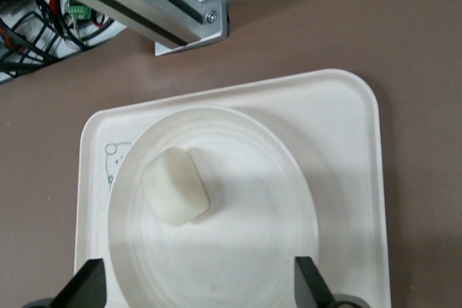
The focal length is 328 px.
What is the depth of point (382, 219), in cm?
21.1
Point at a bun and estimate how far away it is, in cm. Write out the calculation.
Location: (173, 186)
Opposite edges: (158, 155), (189, 221)
Span in pixels = √((189 - 158)² + (221 - 155)²) = 73 px
Real span ≈ 6.0 cm
Depth = focal length × real span / span in pixels = 328 × 6.0 / 73 = 27.0 cm
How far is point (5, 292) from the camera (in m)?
0.434
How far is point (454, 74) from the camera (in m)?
0.204
